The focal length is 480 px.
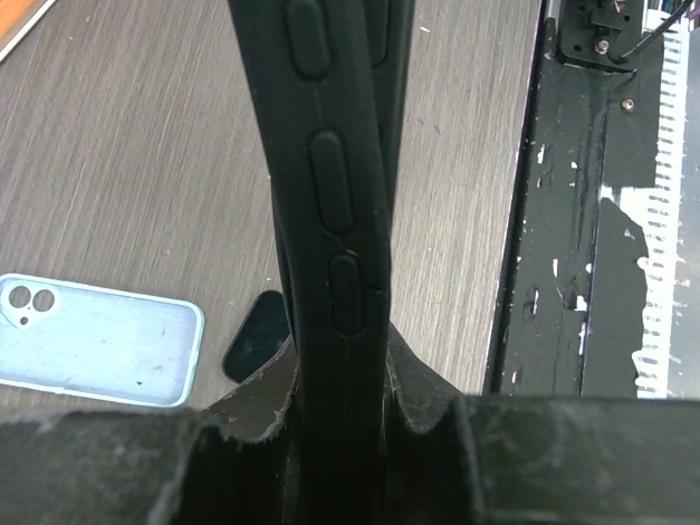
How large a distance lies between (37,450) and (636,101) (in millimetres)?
483

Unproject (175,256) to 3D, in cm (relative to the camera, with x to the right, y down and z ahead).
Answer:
(-13.1, -0.5, 36.3)

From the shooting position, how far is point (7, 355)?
0.340 m

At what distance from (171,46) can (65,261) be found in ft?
0.635

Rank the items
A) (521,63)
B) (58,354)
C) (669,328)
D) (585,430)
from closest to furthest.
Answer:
(585,430)
(58,354)
(669,328)
(521,63)

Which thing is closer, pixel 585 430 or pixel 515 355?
pixel 585 430

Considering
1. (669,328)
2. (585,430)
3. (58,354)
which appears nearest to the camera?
(585,430)

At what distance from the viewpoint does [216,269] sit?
363 mm

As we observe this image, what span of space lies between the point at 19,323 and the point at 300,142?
1.243 feet

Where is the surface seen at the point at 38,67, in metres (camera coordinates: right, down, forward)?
(-0.251, -0.157, 0.390)

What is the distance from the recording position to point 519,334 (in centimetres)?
36.3

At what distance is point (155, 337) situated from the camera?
1.141 feet

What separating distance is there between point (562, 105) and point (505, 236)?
0.421 ft

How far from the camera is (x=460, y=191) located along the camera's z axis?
15.17 inches

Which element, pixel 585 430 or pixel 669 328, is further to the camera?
pixel 669 328

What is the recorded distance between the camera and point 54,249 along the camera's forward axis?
0.360 meters

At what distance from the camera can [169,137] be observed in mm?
383

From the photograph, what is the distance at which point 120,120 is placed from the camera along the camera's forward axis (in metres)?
0.384

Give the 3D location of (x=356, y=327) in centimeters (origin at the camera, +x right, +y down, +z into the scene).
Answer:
(0.1, 0.9, 6.3)

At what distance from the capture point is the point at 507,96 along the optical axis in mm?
405

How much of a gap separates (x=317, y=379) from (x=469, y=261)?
1.055ft

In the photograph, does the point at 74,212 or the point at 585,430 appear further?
the point at 74,212

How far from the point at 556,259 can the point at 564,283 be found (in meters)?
0.019
